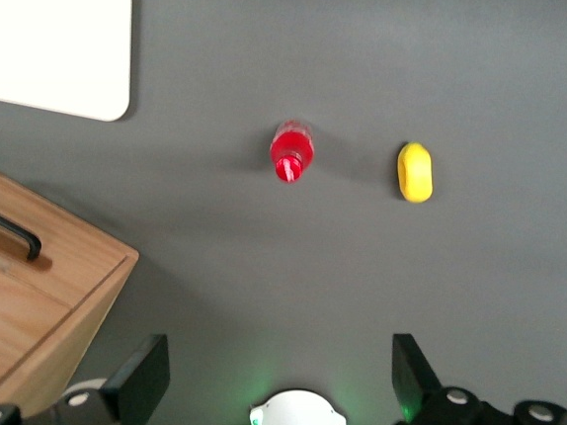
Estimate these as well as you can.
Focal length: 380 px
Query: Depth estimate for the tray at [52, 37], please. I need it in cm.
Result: I'd estimate 52cm.
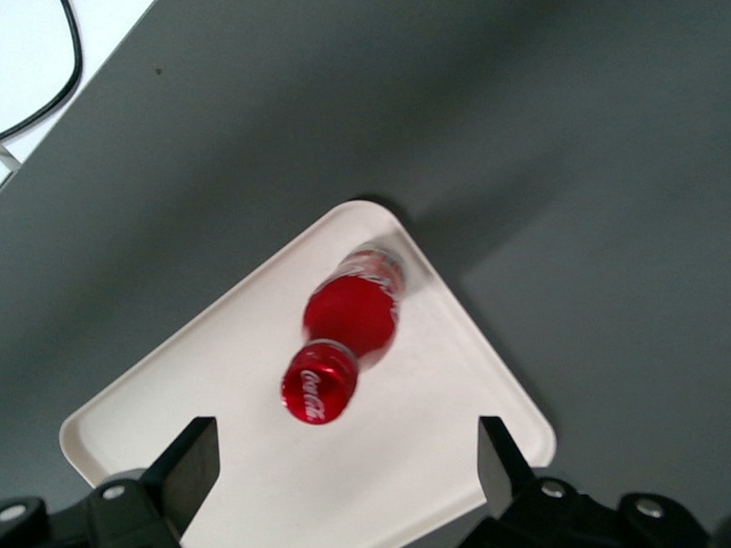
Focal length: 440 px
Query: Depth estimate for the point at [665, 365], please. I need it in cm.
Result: I'd estimate 33cm.
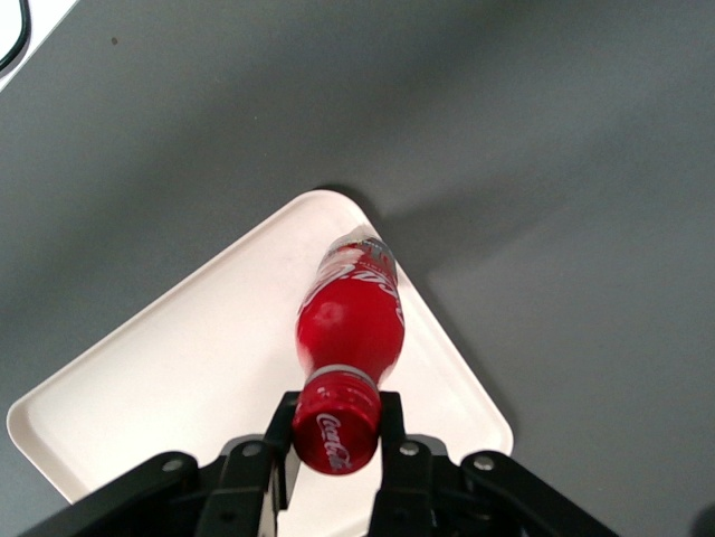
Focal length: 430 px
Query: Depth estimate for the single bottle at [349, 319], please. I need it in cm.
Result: I'd estimate 17cm.
